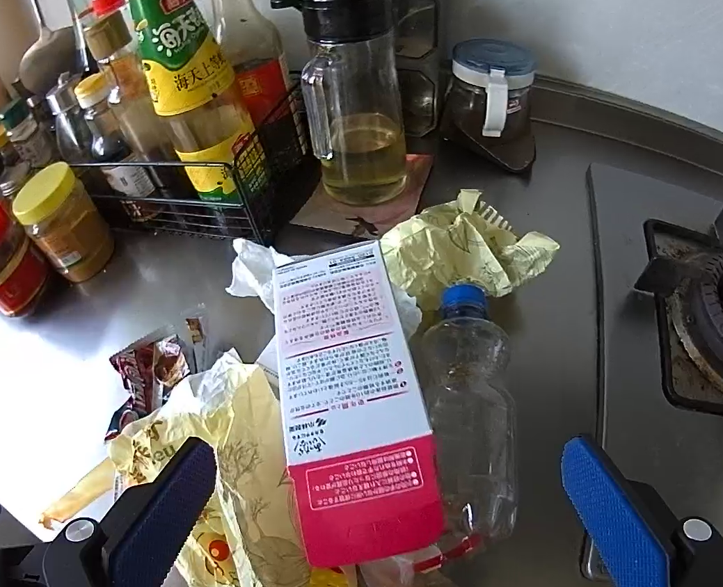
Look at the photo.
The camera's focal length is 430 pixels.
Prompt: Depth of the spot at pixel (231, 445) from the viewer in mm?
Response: ~184 millimeters

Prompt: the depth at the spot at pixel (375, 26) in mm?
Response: ~250 millimeters

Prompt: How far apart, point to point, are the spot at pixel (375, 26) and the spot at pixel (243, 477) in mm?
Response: ~282 millimeters

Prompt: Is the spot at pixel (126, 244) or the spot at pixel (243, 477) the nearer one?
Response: The spot at pixel (243, 477)

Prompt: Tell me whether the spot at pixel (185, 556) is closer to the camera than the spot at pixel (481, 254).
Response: Yes

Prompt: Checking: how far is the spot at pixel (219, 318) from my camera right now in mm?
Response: ~327 millimeters

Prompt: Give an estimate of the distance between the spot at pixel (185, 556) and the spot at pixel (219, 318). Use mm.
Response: ~189 millimeters

